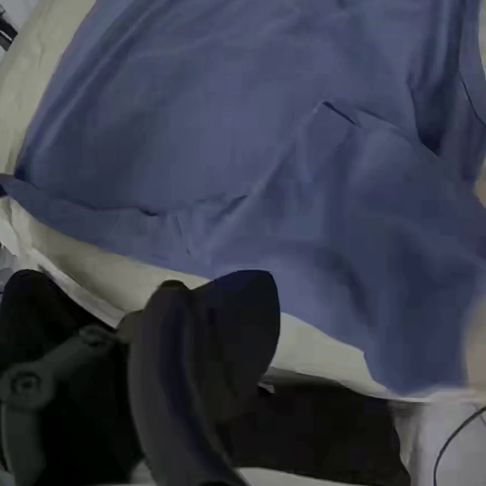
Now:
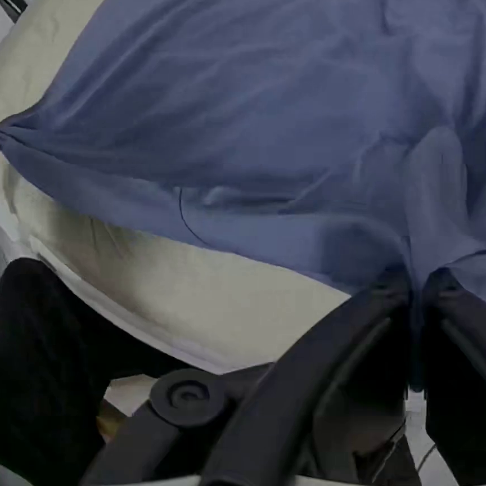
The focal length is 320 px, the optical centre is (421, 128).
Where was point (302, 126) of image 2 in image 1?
[258, 106]
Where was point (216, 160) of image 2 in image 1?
[180, 148]
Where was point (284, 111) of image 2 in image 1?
[242, 94]
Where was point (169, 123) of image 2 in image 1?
[139, 119]
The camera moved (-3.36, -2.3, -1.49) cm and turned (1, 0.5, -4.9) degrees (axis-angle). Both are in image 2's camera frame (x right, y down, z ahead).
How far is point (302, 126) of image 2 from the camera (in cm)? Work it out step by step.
Same point in image 1: (258, 106)
Lens distortion: too large to triangulate
Depth by eye ≈ 24.8 cm
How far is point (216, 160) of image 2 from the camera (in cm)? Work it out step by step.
Same point in image 1: (180, 148)
Lens distortion: too large to triangulate
Depth by eye ≈ 23.2 cm
